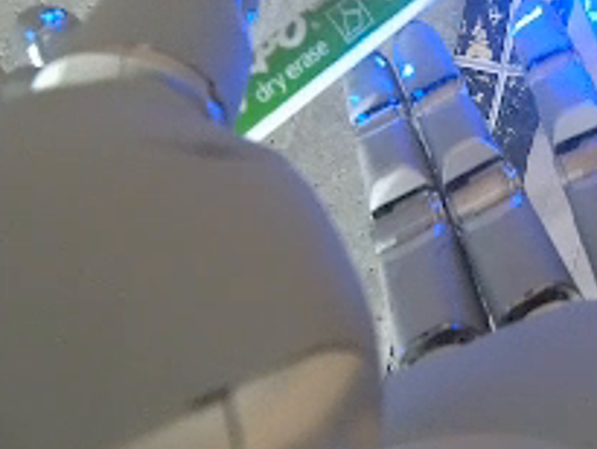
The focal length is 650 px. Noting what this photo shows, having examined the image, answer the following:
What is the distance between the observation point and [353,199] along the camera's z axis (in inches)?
35.16

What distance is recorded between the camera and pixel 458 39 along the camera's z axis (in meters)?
0.856

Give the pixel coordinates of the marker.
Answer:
[330,39]

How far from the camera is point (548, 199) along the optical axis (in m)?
0.640

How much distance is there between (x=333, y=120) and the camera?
2.816ft
